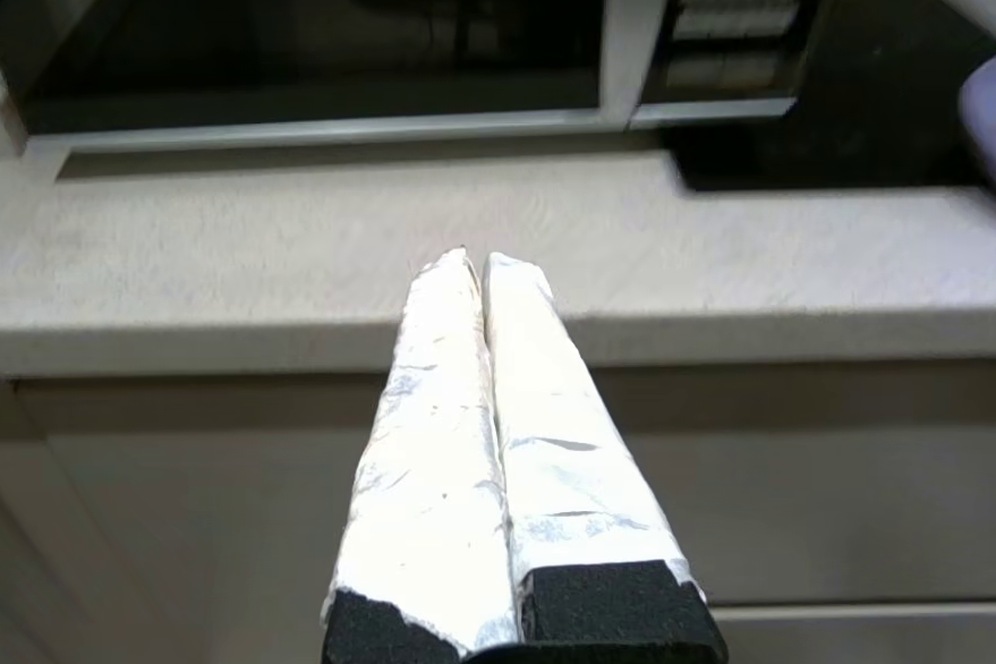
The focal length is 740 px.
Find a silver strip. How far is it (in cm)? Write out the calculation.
Position in the image: (624, 11)
Endpoints: (606, 9), (663, 17)
Apparent size = √((663 − 606)² + (17 − 9)²) = 58 px
Physical size ≈ 3.4 cm
Distance = focal length × physical size / apparent size = 740 × 3.4 / 58 = 43.4 cm
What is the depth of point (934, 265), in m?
0.38
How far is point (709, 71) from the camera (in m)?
0.45
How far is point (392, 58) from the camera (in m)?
0.46
